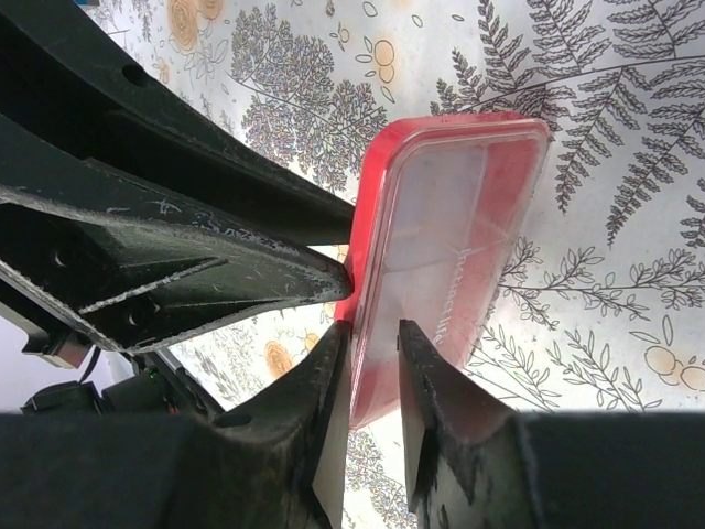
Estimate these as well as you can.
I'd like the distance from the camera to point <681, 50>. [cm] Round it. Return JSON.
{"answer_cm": 12}

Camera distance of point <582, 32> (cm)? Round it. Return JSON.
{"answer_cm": 13}

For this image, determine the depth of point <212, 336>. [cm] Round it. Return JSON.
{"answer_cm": 43}

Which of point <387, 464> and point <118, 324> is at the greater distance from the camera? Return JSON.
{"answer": "point <387, 464>"}

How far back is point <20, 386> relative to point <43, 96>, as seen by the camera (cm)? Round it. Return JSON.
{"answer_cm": 63}

